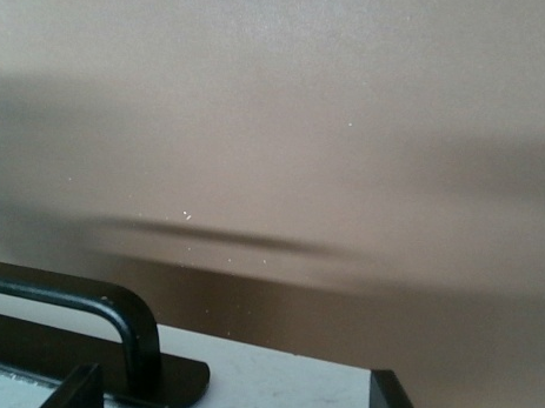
The image puts the handle seen at 32,294 at a depth of 15.1 centimeters.
Of the panel seen at 279,407 and the point at 220,322, the one with the larger depth is the point at 220,322.
Checking the point at 347,108 against the point at 261,342, the farther from the camera turns out to be the point at 261,342.
In camera coordinates, the point at 41,342 has a depth of 17.2 centimeters.
